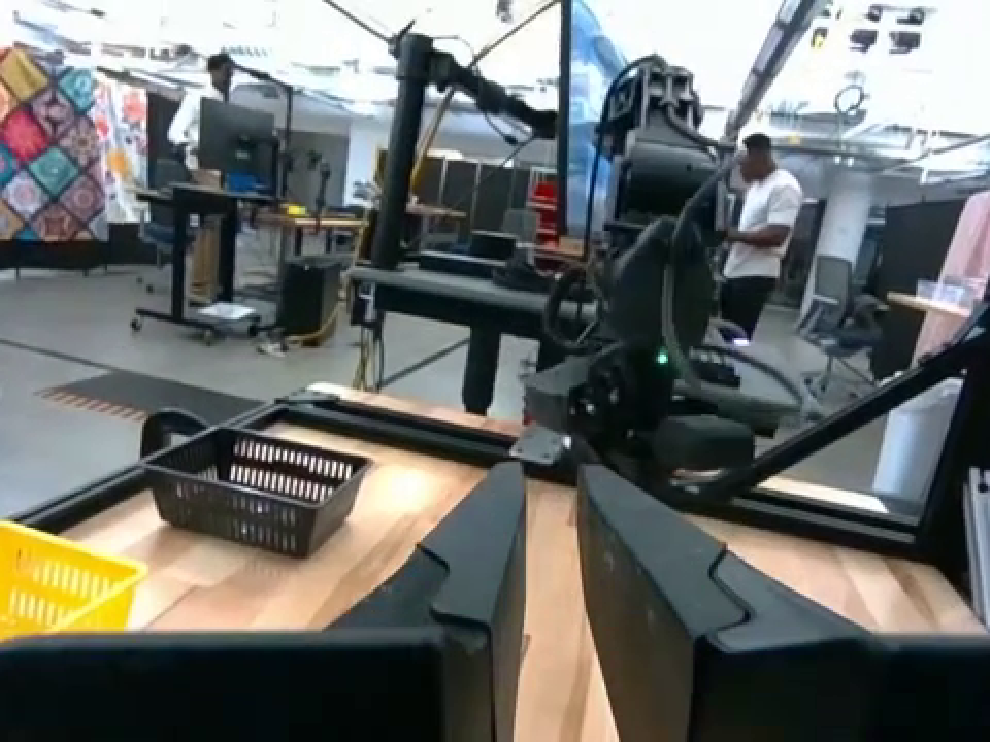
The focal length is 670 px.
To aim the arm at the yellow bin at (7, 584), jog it 30.1 cm left and 19.6 cm down.
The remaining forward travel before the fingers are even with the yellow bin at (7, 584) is 23.1 cm.
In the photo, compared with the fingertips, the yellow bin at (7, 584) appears lower.
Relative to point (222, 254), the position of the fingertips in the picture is lower.
